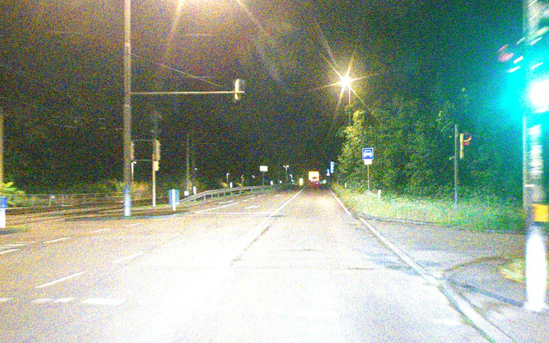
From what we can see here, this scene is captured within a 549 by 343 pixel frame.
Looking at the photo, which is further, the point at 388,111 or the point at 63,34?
the point at 63,34

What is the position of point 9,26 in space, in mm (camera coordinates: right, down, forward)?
(-21380, -11164, 54427)

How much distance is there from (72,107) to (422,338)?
55597mm

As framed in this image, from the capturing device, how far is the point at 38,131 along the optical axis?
5349 cm

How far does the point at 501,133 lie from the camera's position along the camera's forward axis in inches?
1197

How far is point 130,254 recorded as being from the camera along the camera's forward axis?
14.6 metres

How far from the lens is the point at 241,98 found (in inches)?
1183

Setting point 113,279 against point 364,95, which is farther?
point 364,95

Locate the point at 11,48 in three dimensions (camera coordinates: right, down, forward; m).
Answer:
(-20.03, -8.91, 51.31)

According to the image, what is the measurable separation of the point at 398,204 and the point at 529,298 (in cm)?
1830

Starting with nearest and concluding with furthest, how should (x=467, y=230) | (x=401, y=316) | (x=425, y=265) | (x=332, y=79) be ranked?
(x=401, y=316) → (x=425, y=265) → (x=467, y=230) → (x=332, y=79)

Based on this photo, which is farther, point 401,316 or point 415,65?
point 415,65

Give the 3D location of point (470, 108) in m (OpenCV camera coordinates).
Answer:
(9.10, -2.79, 30.86)

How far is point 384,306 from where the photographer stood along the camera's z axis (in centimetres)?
866

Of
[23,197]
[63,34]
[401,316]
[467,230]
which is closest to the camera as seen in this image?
[401,316]

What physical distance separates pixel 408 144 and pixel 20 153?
34.8m

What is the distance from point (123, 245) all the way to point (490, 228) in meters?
13.1

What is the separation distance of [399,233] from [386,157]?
49.3 ft

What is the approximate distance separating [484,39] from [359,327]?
1606 inches

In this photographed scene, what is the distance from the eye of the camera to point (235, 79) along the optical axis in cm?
2436

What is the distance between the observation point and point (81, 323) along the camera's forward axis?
7.31 meters

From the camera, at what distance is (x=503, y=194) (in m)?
28.5

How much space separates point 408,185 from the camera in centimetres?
3490
